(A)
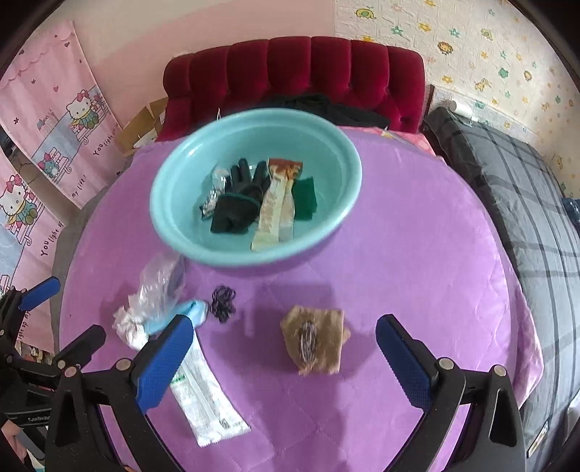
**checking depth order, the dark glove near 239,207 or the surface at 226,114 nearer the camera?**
the dark glove near 239,207

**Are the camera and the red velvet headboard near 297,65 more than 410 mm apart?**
yes

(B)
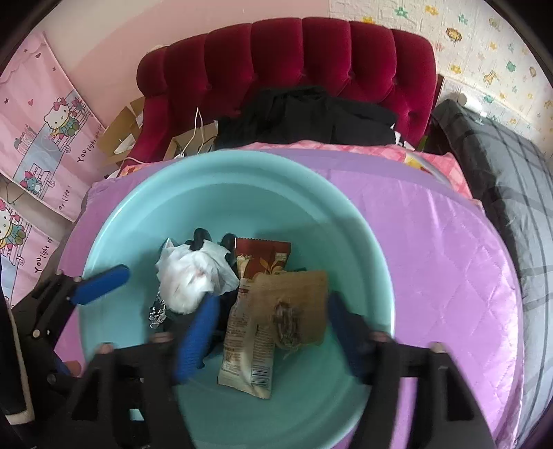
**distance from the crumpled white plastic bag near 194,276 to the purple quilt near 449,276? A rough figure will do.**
roughly 268 mm

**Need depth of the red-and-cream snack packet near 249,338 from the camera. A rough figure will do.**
roughly 179 mm

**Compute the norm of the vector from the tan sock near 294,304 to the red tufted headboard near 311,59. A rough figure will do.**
roughly 800 mm

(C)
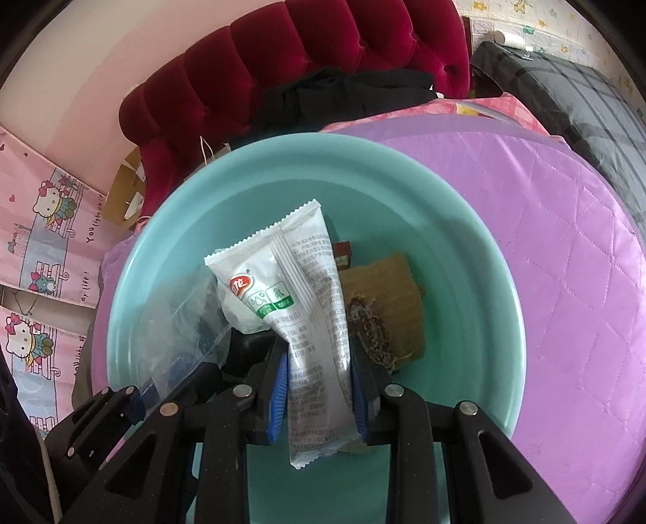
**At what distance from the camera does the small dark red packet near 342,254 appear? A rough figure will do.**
roughly 178 mm

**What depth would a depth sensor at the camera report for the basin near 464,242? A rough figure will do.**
roughly 91 mm

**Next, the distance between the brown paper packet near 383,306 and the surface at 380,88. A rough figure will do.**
roughly 662 mm

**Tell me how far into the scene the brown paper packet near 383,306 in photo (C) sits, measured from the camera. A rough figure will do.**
roughly 129 mm

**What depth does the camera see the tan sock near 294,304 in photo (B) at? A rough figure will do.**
roughly 156 mm

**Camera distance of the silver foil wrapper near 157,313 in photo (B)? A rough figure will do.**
roughly 197 mm

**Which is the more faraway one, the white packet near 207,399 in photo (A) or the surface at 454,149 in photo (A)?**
the surface at 454,149 in photo (A)

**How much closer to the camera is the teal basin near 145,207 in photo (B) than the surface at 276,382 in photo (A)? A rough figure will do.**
37 mm

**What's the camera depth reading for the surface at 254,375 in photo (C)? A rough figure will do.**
roughly 90 mm

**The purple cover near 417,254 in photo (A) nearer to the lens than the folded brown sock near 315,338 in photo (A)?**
no

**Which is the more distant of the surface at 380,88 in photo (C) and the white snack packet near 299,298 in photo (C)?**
the surface at 380,88 in photo (C)

